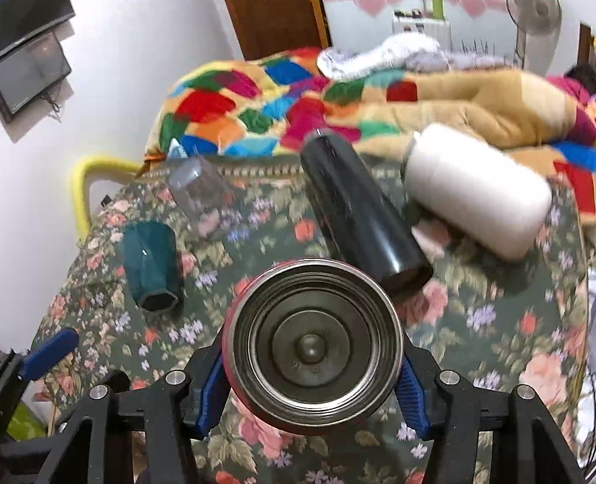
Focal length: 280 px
the spot at (544, 278) distance from lens:
18 centimetres.
depth reading for the spot at (418, 269):
18 centimetres.
lens-to-spot at (295, 332) distance:
10 centimetres.
